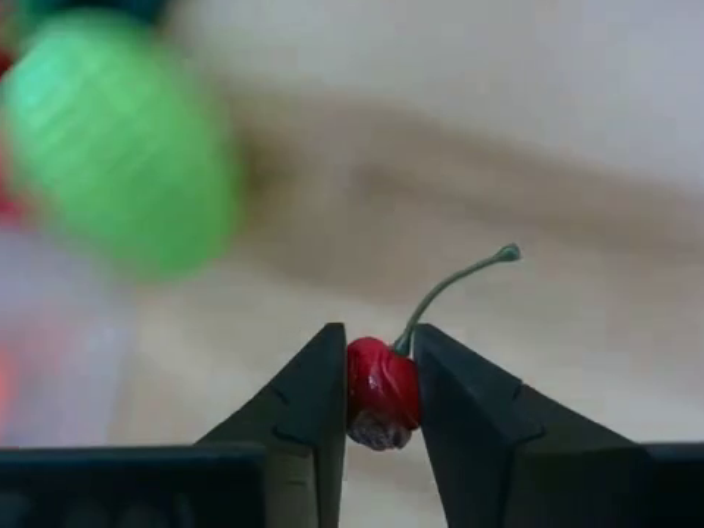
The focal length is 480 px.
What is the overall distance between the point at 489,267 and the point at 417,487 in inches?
3.24

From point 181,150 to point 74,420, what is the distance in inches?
5.92

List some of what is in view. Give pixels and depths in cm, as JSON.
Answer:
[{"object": "round lime-green toy fruit", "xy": [118, 140], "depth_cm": 10.4}]

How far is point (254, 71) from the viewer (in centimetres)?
13.3

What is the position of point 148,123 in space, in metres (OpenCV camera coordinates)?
(-0.045, -0.031, 0.105)

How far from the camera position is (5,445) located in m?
0.215

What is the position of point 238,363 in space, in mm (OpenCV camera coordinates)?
(-40, 34, 166)

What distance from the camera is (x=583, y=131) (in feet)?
0.383

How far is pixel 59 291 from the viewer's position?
0.177m

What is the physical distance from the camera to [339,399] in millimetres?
76

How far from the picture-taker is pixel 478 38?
0.116m

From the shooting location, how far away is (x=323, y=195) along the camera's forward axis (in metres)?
0.139

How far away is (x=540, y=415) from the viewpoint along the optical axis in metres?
0.065

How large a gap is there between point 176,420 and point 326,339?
116 mm

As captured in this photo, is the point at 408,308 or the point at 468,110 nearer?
the point at 468,110

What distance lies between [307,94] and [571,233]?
0.080 metres

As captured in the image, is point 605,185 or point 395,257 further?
point 395,257

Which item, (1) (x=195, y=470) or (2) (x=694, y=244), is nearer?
(1) (x=195, y=470)
